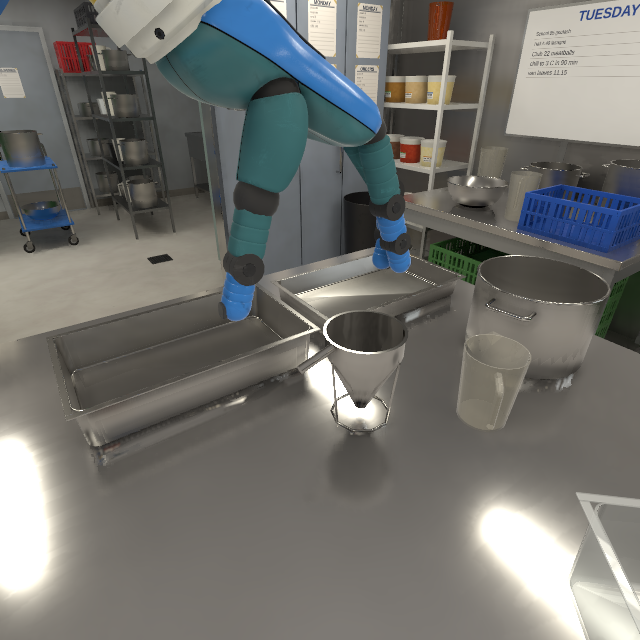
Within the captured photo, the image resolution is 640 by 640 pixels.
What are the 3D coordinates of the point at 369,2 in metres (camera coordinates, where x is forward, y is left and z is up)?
(2.548, -0.303, 1.943)

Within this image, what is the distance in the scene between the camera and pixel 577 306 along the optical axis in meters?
0.869

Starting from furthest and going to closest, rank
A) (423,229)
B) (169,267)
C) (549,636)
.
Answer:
(169,267) > (423,229) > (549,636)

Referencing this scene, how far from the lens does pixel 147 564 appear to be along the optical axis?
59.6 centimetres

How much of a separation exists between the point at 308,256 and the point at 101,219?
11.651 feet

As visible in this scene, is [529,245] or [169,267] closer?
[529,245]

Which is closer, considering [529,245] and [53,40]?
[529,245]

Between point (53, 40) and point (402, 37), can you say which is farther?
point (53, 40)

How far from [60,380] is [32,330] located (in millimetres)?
2582

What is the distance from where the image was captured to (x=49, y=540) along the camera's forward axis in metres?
0.627

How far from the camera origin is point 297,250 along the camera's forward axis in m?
2.995

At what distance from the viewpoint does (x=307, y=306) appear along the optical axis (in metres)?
1.145

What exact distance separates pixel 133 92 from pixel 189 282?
3.543 metres

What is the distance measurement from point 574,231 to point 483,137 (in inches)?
55.22

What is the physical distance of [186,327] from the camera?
3.652 feet

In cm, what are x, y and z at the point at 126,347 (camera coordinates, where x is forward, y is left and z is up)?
(103.9, 48.3, -6.9)

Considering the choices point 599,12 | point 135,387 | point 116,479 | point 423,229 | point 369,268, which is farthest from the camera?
point 423,229

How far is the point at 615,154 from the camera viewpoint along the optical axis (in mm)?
2260

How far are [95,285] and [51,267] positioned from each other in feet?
2.358

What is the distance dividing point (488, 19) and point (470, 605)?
3.172 meters

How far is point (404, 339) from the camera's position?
0.745 m

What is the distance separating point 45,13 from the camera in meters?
4.714

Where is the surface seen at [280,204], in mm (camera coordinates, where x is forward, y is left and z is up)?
(2763, 262, 767)
